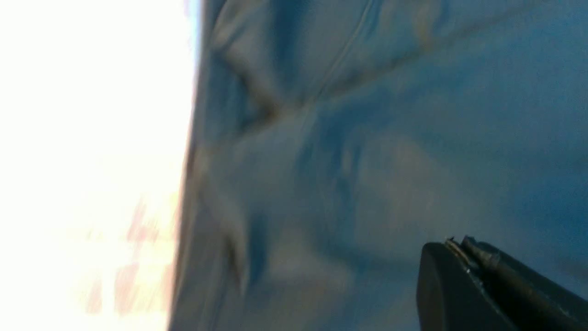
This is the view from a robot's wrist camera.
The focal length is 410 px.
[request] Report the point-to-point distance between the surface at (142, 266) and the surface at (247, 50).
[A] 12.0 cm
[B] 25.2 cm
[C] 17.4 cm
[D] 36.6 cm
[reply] [A] 12.0 cm
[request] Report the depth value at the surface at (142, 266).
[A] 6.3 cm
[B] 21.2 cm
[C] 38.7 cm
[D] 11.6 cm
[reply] [B] 21.2 cm
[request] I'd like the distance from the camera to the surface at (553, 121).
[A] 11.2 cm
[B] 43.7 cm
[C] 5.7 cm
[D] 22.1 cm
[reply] [D] 22.1 cm
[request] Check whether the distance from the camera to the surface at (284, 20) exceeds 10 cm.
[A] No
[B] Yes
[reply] [B] Yes
